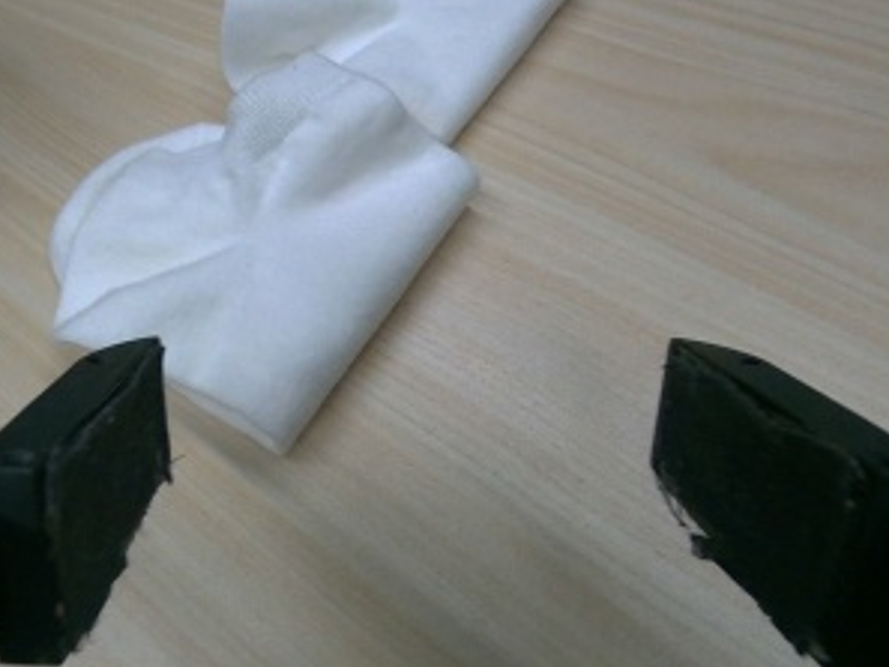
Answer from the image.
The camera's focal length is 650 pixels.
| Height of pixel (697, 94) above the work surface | 0mm |
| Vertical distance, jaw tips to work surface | 31mm |
